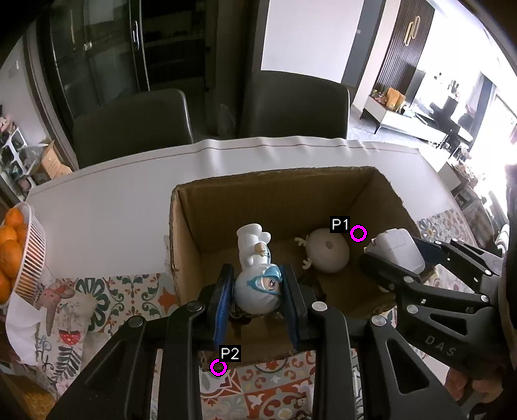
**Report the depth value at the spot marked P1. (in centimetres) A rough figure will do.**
About 27 cm

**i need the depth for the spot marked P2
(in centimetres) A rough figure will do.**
About 9 cm

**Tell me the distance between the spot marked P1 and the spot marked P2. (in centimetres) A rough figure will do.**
About 25 cm

